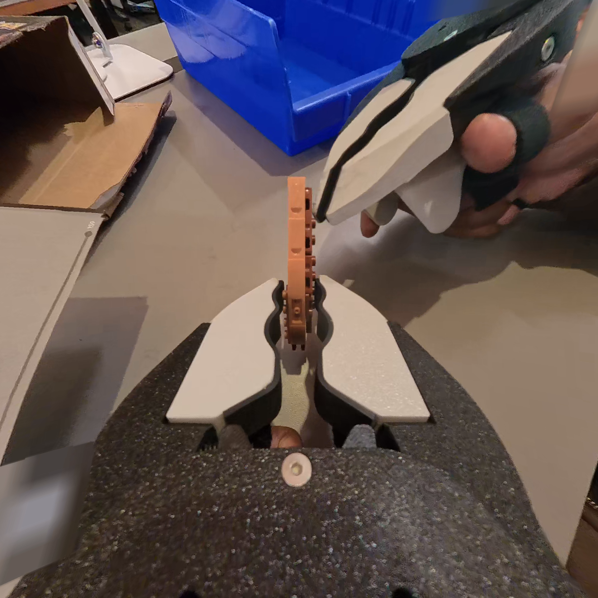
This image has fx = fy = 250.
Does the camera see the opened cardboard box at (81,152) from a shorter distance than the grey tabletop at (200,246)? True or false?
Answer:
False.
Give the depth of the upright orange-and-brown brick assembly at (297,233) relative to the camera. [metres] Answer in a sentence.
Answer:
The upright orange-and-brown brick assembly at (297,233) sits about 0.11 m away.
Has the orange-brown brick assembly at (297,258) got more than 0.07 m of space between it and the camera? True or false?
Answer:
True.
